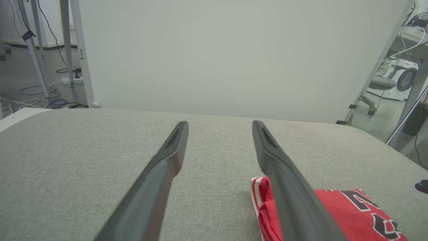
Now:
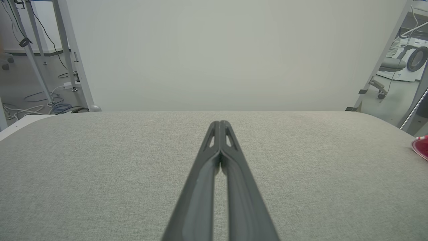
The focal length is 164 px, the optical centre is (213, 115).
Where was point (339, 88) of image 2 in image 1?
[330, 101]
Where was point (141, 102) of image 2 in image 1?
[142, 102]
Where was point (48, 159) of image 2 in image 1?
[55, 149]
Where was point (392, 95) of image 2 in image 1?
[381, 112]
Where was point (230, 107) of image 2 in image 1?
[227, 113]
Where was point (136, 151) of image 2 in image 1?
[141, 147]
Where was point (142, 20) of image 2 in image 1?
[150, 24]
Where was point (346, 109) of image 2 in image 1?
[336, 122]
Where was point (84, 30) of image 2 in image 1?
[93, 29]
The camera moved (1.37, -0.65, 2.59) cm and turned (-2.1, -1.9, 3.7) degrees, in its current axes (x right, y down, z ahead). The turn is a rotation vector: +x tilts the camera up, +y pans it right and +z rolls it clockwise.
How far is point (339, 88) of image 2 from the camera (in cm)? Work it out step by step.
In image 1: (330, 101)
Lens distortion: small
Without the rotation = (330, 101) rotated by (2.1, 1.9, -3.7) degrees = (338, 87)
Parallax in x = 338 - 339 = -1 px, too small to triangulate
Depth: about 71.0 cm
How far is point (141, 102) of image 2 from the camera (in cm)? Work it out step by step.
In image 1: (142, 102)
Lens distortion: small
Without the rotation = (142, 102) rotated by (2.1, 1.9, -3.7) degrees = (147, 101)
Parallax in x = 147 - 141 = 6 px, too small to triangulate
Depth: about 68.9 cm
